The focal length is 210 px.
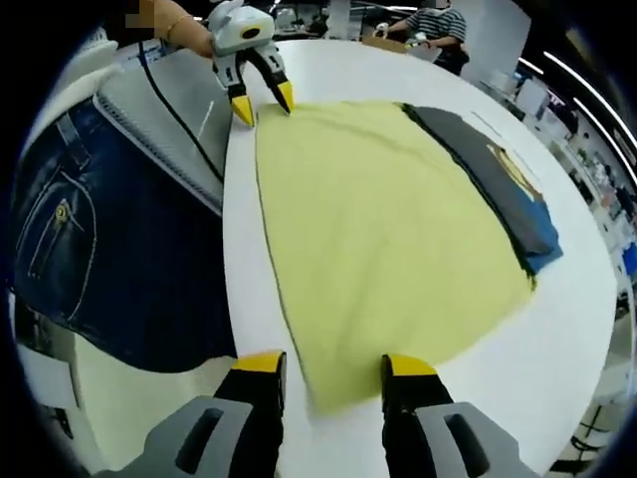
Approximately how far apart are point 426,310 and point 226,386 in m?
0.129

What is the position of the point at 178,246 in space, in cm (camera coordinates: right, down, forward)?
(-14.2, -0.7, 16.3)

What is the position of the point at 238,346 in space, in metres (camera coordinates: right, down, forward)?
(-0.059, 0.060, 0.119)

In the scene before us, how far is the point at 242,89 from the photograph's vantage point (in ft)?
0.646

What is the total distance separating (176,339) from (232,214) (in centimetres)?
14.2

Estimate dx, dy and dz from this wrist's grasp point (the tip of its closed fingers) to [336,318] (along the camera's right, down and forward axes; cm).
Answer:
(-0.6, -1.5, 0.2)

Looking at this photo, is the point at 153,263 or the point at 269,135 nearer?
the point at 153,263

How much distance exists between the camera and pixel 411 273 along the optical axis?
5.66 inches

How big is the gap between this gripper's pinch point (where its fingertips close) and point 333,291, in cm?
3.3

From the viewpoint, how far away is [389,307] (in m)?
0.133

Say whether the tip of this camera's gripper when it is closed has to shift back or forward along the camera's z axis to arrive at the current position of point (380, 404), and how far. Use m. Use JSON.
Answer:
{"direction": "back", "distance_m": 0.023}

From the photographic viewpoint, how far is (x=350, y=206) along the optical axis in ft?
0.550

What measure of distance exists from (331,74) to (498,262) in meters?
0.488

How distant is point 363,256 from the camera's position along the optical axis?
14.9 cm

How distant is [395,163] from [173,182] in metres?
0.217

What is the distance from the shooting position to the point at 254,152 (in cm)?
20.0

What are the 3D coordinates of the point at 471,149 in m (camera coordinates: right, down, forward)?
(0.205, -0.151, 0.227)

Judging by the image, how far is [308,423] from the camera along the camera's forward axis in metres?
0.099

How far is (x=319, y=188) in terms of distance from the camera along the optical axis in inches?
6.92

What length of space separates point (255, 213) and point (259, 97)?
0.275m

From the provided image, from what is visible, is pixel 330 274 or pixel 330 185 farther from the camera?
pixel 330 185

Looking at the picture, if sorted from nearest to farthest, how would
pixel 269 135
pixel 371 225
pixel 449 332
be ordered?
pixel 449 332, pixel 371 225, pixel 269 135

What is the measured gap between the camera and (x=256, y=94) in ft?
0.946

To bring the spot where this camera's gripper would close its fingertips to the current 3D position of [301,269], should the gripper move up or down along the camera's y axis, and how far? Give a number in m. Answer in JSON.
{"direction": "up", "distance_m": 0.045}

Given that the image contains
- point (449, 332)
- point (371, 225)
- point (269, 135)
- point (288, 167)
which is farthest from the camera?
point (269, 135)

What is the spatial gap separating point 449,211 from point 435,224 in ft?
0.087
